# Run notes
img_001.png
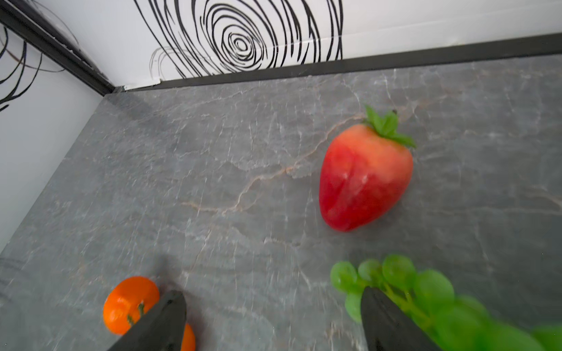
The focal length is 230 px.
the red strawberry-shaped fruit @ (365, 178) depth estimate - 15 cm
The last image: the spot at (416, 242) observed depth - 16 cm
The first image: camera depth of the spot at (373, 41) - 26 cm
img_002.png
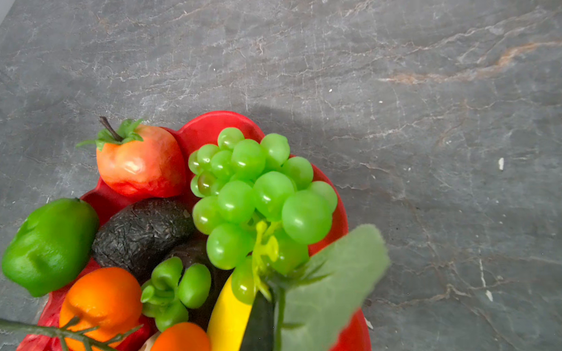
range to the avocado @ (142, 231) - 17 cm
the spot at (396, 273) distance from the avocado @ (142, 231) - 19 cm
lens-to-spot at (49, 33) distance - 36 cm
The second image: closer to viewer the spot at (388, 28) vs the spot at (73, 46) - the spot at (388, 28)
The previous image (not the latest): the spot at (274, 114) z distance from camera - 27 cm
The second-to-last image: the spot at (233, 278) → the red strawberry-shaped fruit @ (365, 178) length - 14 cm
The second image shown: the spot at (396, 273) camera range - 18 cm
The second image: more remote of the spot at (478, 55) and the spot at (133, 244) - the spot at (478, 55)
